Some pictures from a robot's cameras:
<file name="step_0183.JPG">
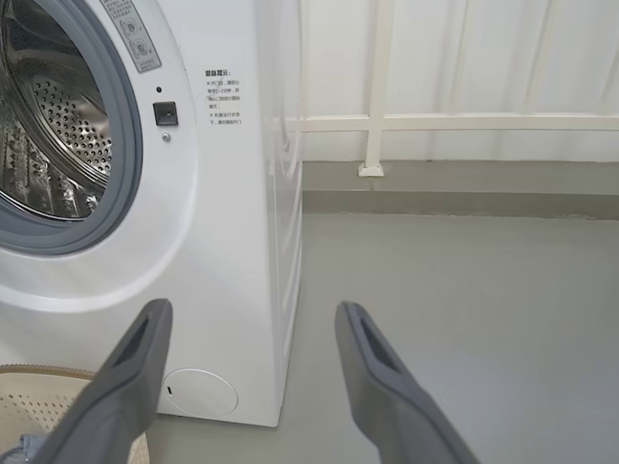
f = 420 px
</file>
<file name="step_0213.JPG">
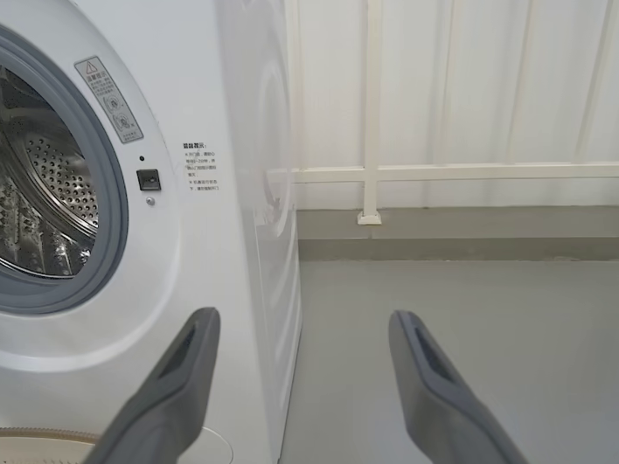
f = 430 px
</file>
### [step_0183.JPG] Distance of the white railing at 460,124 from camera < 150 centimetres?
yes

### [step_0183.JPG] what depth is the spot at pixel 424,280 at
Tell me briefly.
I'd estimate 94.3 centimetres.

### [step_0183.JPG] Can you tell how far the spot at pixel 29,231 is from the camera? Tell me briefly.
Looks like 46.5 centimetres.

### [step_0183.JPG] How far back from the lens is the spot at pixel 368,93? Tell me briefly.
Somewhere near 115.9 centimetres.

